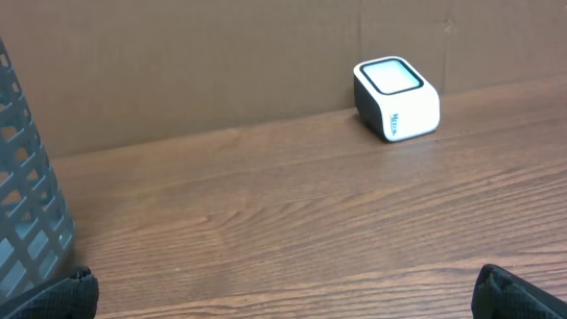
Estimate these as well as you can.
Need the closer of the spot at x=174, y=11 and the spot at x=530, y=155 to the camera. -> The spot at x=530, y=155.
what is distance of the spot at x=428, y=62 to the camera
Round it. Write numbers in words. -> Twenty-three inches.
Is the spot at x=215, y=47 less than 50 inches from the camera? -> Yes.
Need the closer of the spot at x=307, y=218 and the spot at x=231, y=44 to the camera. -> The spot at x=307, y=218.
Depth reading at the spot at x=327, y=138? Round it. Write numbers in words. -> Twenty-one inches.
